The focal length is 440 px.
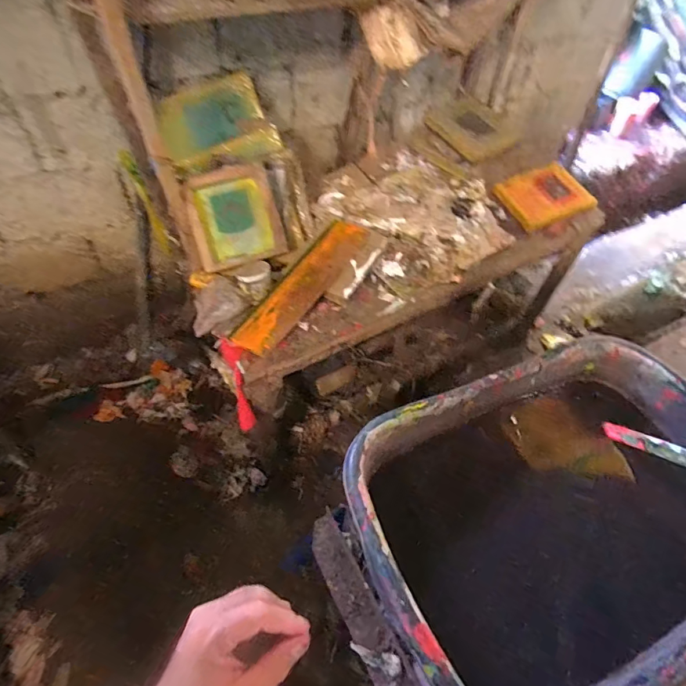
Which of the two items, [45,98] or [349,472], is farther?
[45,98]

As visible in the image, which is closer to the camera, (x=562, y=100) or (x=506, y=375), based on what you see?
(x=506, y=375)

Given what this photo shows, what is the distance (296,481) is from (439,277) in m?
0.897

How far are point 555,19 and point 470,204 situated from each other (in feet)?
3.470

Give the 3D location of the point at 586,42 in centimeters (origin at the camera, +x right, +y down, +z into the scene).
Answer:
(111.0, -137.3, 201.2)

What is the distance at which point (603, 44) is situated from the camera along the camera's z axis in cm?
207.3

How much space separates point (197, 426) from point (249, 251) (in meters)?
0.766

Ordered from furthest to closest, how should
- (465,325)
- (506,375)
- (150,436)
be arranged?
(465,325)
(150,436)
(506,375)

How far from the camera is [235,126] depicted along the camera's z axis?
4.808 feet

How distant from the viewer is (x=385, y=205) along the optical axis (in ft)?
4.820

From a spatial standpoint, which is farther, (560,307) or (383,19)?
(560,307)

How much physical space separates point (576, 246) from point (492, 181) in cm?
39.1

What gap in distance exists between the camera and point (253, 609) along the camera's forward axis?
36.9cm

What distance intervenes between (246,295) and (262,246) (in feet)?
0.659

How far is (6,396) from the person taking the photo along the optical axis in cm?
183.3

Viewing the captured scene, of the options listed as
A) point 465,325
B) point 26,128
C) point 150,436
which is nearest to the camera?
point 26,128

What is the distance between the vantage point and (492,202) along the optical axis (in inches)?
60.16

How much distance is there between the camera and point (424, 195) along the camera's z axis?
1501mm

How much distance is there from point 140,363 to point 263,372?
1031mm

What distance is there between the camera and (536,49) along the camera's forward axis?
187.4 cm

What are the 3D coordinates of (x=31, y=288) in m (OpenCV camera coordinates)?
(-1.247, -0.217, 1.766)

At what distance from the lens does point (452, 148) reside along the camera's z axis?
62.24 inches

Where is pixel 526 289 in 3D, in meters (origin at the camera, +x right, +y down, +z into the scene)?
(0.949, -0.277, 2.279)
